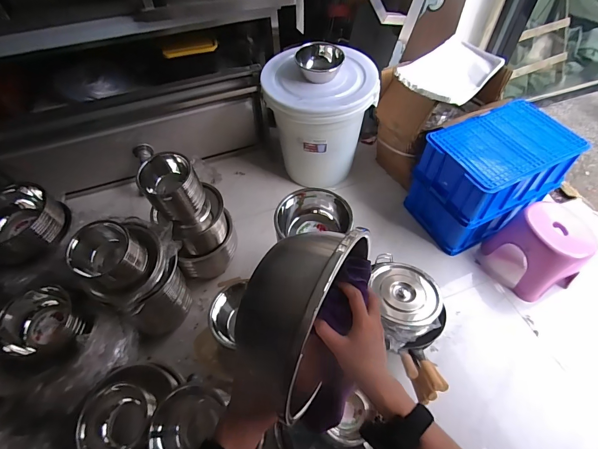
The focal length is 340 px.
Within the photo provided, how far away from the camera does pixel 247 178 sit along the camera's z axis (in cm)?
214.4

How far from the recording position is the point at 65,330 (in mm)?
1085

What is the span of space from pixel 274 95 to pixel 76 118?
127.0 centimetres

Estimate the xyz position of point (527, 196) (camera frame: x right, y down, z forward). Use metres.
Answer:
(1.054, -0.130, 1.579)

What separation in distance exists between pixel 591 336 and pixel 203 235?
1.715 metres

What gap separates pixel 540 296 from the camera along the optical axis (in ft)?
5.068

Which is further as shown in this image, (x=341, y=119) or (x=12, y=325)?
(x=341, y=119)

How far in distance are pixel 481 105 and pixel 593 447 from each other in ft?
5.082

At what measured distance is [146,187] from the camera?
1.259m

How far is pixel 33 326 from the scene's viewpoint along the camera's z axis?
1.150 m

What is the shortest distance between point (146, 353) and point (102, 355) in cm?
27.0

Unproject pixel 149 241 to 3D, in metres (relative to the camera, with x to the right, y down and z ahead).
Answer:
(-0.519, 0.059, 1.190)

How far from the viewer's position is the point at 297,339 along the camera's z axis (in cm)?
30.2

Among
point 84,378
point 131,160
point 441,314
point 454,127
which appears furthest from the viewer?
point 131,160

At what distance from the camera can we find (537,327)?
1505 mm

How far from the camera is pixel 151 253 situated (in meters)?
1.197

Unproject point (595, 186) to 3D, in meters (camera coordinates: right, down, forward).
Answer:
(1.822, -0.236, 2.108)

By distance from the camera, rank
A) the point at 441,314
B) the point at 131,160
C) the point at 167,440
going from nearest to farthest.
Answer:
the point at 167,440
the point at 441,314
the point at 131,160

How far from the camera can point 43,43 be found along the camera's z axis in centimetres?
171.4

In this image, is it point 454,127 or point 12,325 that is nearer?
point 12,325

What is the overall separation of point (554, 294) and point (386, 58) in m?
1.423

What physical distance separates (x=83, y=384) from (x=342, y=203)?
3.364 ft
